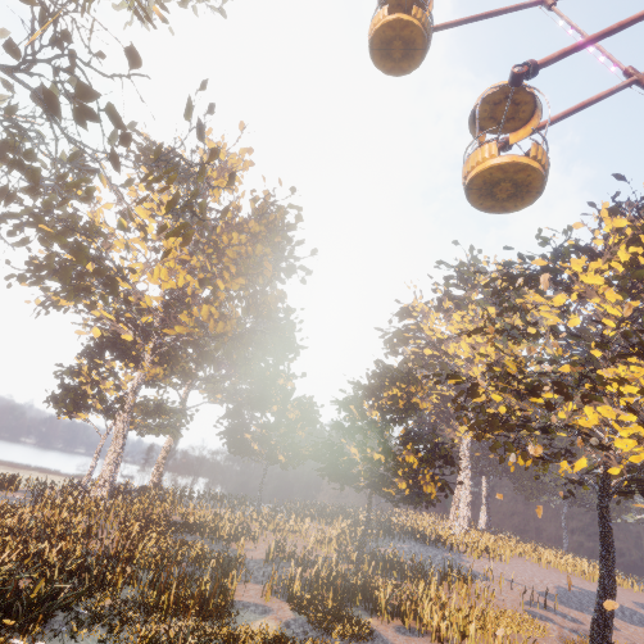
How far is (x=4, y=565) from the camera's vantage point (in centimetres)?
1278

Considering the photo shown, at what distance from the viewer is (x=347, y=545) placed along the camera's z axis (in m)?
28.2

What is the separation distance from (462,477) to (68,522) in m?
45.5

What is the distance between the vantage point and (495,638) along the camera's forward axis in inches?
656

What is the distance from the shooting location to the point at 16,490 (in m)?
30.1

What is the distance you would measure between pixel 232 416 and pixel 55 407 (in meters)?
12.8

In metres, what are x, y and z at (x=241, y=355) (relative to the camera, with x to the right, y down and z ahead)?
(-6.88, 2.92, 35.66)

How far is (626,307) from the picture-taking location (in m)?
13.7

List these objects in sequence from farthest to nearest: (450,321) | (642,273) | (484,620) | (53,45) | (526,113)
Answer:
(450,321), (484,620), (642,273), (53,45), (526,113)

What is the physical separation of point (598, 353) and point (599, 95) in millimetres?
8808

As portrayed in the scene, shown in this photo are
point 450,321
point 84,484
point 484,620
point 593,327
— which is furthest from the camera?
point 450,321

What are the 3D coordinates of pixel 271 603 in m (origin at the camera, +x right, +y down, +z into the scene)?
(-2.04, 11.46, 16.96)

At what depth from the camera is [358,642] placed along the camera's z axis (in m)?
15.0

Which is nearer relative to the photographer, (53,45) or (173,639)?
(173,639)

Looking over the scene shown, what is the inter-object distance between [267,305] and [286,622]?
20.0 meters

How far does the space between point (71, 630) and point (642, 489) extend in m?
23.1

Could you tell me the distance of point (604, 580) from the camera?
51.6 ft

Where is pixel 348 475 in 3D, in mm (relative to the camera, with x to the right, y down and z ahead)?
(1427, 8164, 21998)

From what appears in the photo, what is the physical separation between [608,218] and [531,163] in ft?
40.7

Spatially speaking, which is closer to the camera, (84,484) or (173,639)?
(173,639)

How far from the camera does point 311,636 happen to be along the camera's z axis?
14.6 metres

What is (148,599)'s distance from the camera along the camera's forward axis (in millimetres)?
13903

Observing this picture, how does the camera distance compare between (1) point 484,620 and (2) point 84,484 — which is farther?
(2) point 84,484
